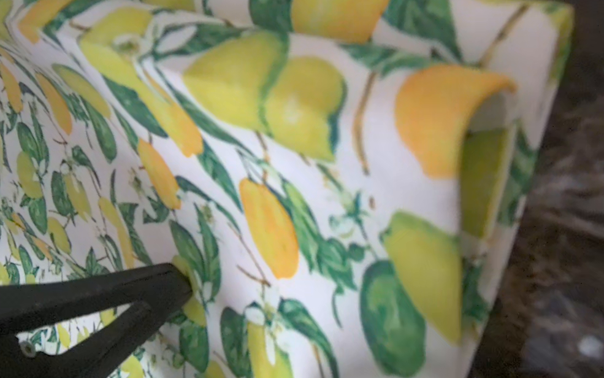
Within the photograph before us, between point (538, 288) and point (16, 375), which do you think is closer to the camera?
point (538, 288)

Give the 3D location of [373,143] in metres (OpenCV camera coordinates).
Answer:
(0.011, -0.006, 0.060)

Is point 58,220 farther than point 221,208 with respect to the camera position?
Yes

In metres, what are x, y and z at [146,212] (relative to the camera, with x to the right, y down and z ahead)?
(-0.053, 0.008, 0.157)

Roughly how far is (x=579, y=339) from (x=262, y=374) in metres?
0.084

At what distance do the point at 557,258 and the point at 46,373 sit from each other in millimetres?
168

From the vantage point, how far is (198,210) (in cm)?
13.0

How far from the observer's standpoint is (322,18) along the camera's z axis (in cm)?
8.5

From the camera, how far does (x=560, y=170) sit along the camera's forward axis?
0.064m

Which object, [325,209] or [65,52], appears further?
[65,52]

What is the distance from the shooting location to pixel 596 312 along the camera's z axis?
0.063 meters

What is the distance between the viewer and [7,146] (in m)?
0.250

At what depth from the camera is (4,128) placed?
0.812 feet

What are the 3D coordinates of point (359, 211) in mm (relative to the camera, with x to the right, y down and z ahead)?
(11, 4, 72)

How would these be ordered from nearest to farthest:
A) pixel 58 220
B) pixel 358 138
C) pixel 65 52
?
pixel 358 138, pixel 65 52, pixel 58 220

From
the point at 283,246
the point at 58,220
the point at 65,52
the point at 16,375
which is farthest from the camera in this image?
the point at 58,220

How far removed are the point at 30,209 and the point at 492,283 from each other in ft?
0.814

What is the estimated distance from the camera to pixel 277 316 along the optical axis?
4.33 inches

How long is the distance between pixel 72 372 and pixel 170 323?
1.36 inches

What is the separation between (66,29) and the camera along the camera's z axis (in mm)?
121

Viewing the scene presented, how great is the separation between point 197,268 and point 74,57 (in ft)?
0.218

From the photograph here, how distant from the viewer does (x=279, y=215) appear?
3.81 inches

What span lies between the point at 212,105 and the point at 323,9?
0.028 meters
